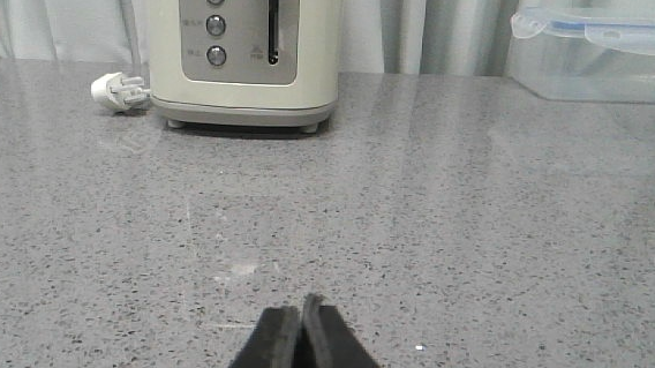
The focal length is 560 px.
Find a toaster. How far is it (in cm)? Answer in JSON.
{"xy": [245, 34], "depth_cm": 40.0}
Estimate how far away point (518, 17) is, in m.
0.61
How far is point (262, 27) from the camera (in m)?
0.40
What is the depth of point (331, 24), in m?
0.41
